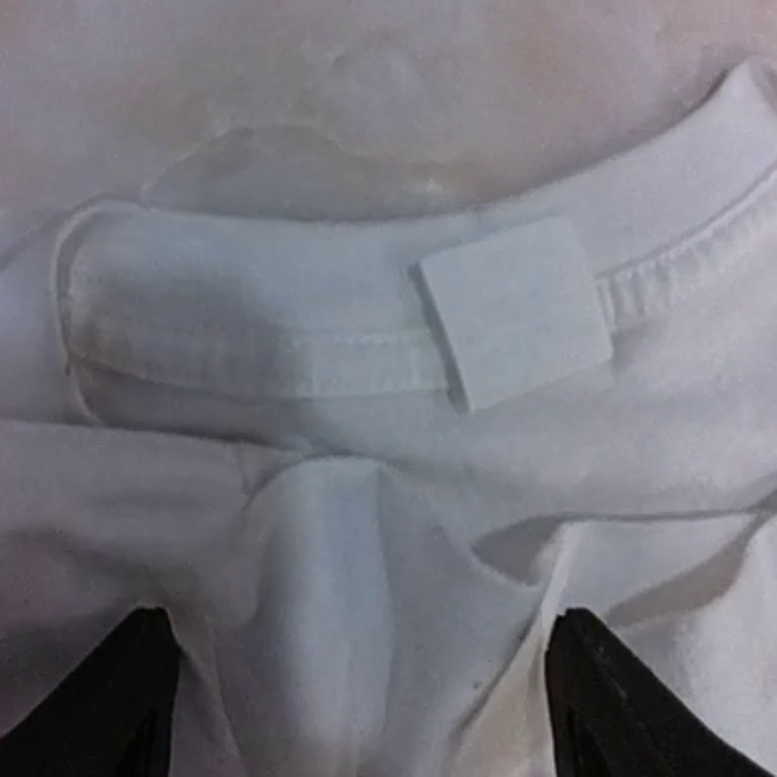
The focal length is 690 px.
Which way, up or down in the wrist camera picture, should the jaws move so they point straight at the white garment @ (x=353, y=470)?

up

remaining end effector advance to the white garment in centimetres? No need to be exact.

3

